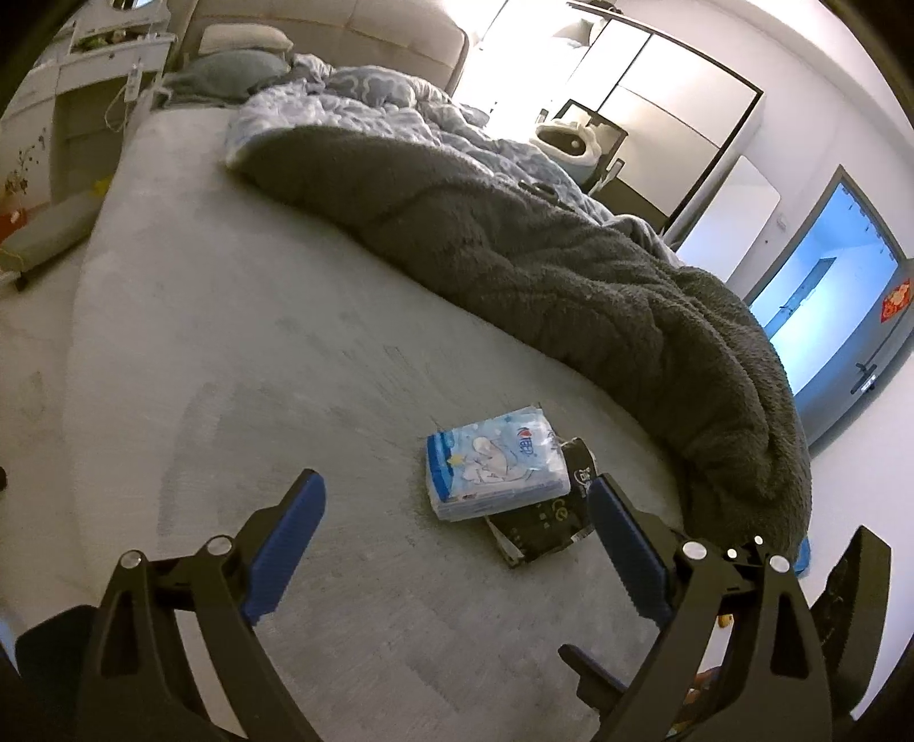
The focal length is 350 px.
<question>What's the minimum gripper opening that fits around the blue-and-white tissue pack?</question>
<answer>approx. 7.5 cm</answer>
